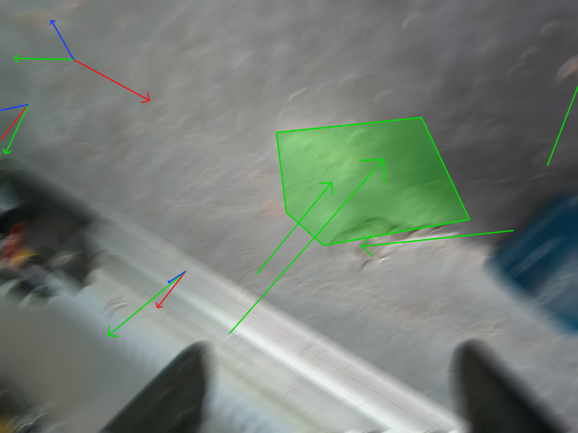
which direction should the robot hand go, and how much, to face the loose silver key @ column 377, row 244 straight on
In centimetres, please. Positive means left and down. [-2.2, -0.2]
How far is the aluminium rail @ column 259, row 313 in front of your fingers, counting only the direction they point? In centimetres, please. 7.9
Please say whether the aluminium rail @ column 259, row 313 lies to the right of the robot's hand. nope
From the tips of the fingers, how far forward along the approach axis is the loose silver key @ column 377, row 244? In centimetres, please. 5.5
